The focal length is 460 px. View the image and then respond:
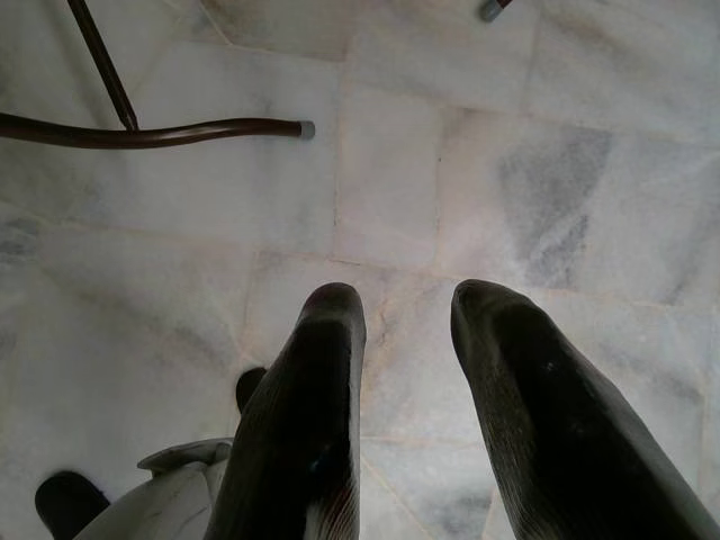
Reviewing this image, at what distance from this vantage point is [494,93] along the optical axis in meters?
0.711

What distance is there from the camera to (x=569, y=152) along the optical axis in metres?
0.710

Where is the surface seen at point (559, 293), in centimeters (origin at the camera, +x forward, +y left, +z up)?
(69.1, -30.5, -4.3)

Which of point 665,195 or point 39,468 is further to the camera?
point 665,195

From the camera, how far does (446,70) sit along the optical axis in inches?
27.97

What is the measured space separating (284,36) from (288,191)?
9.79 inches

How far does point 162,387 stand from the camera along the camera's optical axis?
0.651 m

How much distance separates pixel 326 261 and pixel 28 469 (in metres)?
0.509

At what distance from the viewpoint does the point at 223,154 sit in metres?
0.684

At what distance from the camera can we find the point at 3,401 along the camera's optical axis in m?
0.641

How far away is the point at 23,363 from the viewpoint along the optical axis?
647 mm

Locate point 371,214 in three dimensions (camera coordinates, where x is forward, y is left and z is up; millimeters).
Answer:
(685, -17, 77)

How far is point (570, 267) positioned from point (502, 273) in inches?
4.32

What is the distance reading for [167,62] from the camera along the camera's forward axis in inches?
27.47

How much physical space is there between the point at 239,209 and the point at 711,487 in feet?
2.687

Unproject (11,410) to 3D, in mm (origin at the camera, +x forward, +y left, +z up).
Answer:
(640, 494, -205)

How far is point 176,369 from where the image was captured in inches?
25.74

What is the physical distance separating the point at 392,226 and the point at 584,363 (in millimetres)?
601

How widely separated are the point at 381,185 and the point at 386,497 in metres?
0.457
